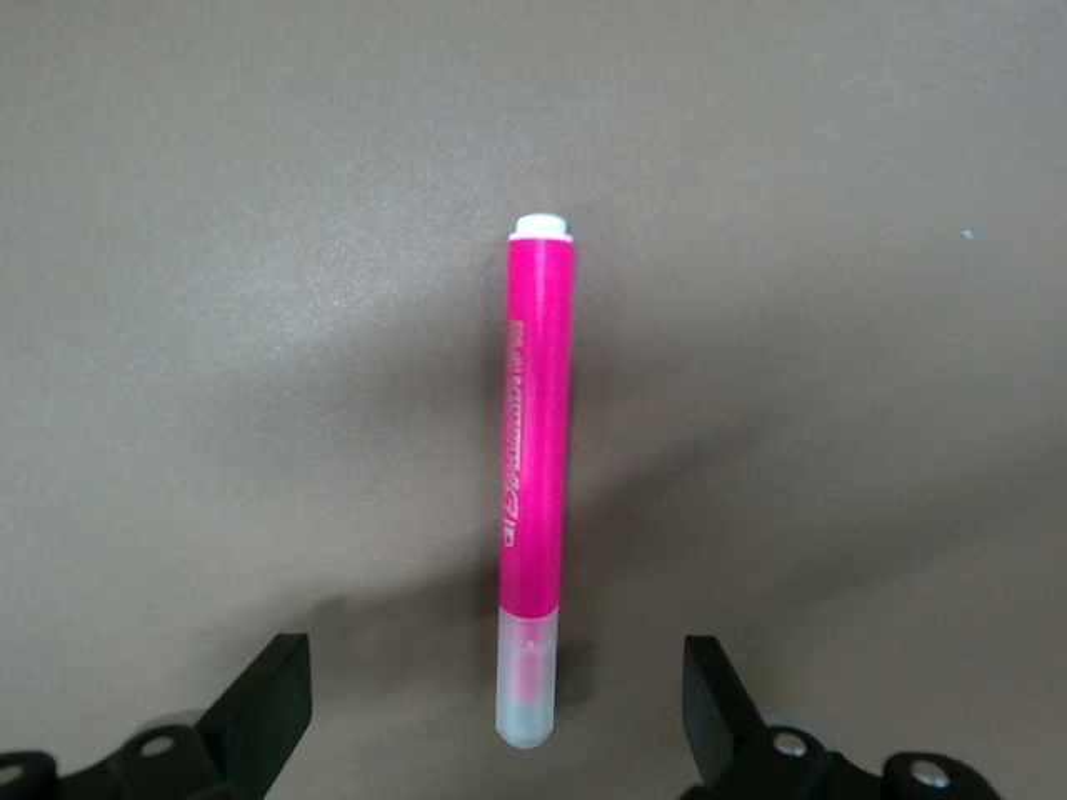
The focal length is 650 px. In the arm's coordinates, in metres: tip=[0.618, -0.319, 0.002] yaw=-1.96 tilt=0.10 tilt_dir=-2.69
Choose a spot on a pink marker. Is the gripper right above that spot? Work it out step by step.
Pink marker: at (539, 249)
Going straight down, the gripper lands at: (498, 647)
Error right in the image ≈ 0.012 m
Error up in the image ≈ 0.100 m
Image right, in the arm's axes = (cos(yaw), sin(yaw)) = (cos(-1.96), sin(-1.96)) = (-0.379, -0.925)
Image up, in the arm's axes = (-sin(yaw), cos(yaw)) = (0.925, -0.379)
Move = error right · image right + error up · image up = 0.012 · (-0.379, -0.925) + 0.100 · (0.925, -0.379) = (0.088, -0.049) m
Target = tip + move = (0.618, -0.319) + (0.088, -0.049) = (0.706, -0.368) m
Length of the move = √(0.088² + (-0.049)²) = 0.101 m
Lined up (within 0.02 m)? 0.101 ≥ 0.02, so no
